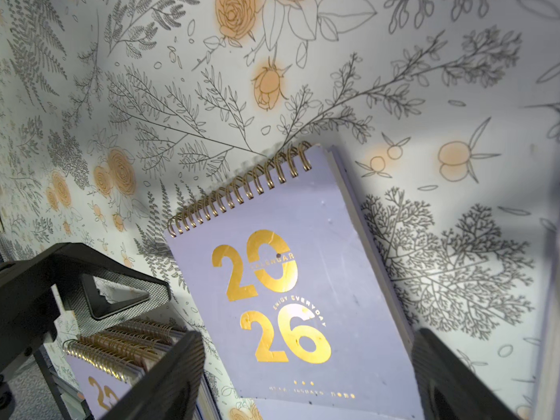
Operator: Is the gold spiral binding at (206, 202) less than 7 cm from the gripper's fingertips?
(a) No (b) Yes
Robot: a
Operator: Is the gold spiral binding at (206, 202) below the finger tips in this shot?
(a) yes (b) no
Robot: b
